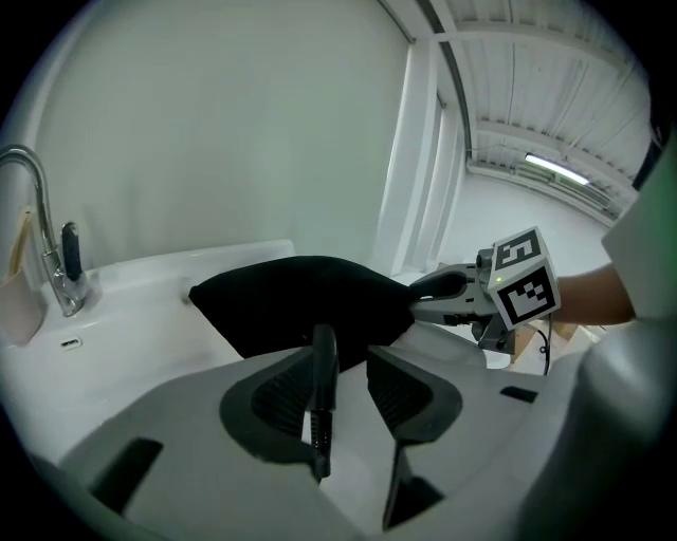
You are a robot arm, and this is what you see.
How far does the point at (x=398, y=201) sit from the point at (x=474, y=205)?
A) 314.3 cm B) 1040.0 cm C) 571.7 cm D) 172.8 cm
A

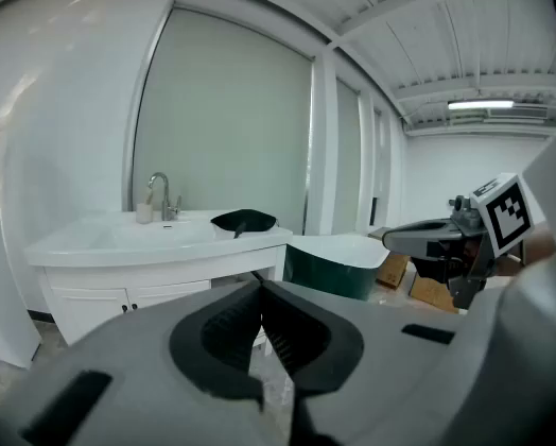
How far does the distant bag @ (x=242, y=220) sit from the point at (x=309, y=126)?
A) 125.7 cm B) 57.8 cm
A

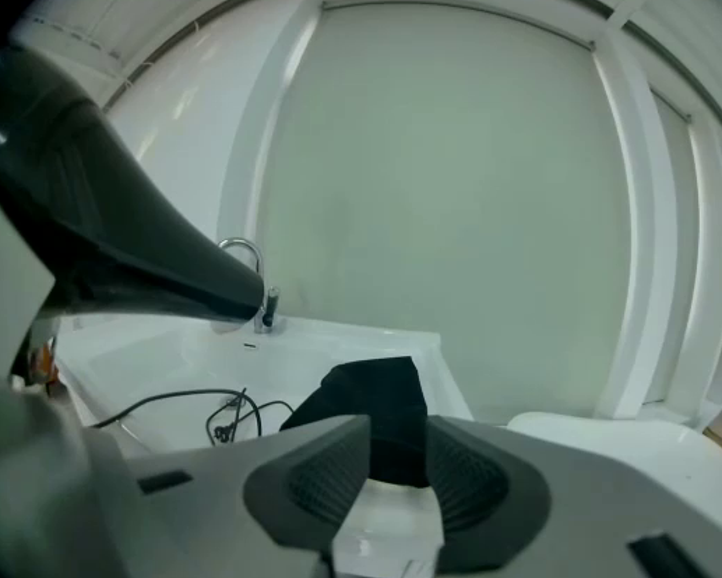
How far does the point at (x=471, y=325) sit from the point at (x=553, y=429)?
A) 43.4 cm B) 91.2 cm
A

